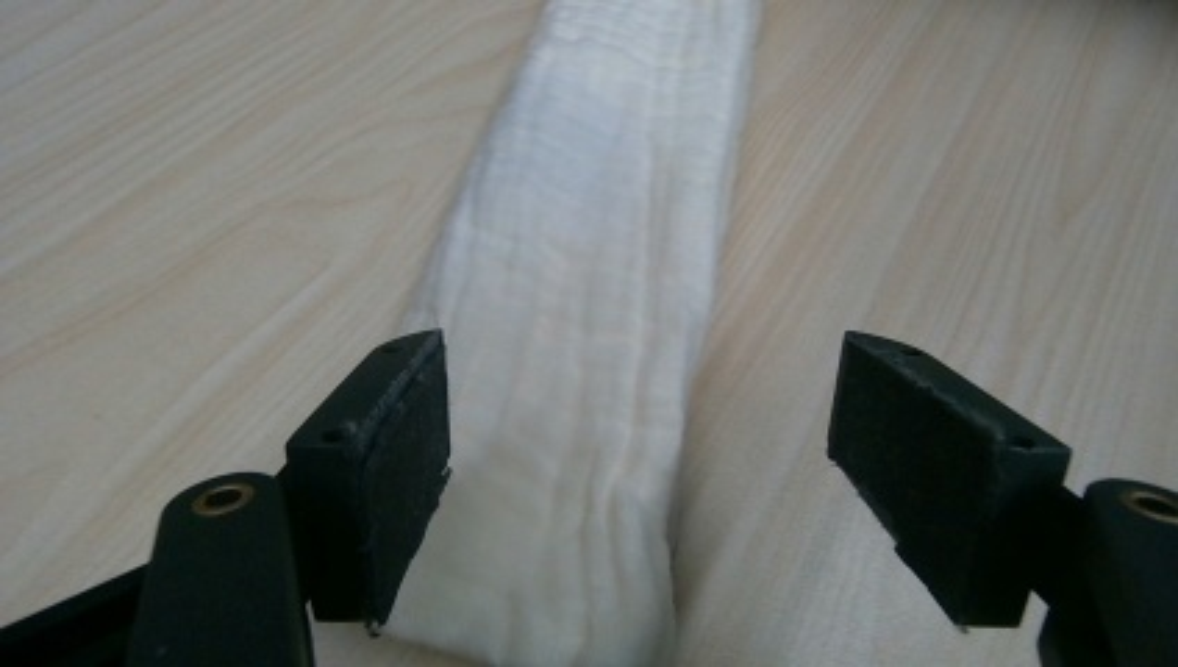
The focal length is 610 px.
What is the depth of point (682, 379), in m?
0.149
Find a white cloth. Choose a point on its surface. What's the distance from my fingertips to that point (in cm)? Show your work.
Where the fingertips would meet: pixel (640, 373), depth ≈ 11.4 cm
White cloth: pixel (565, 287), depth ≈ 15.9 cm
Ahead = object depth − fingertip depth = 15.9 − 11.4 = 4.5 cm
Right of the fingertips ≈ -1.6 cm
Down from the fingertips ≈ -2.0 cm
Distance = √(ahead² + right² + down²) = √(4.5² + (-1.6)² + (-2.0)²) = 5.2 cm
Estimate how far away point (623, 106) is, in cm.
19.5
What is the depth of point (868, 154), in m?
0.191
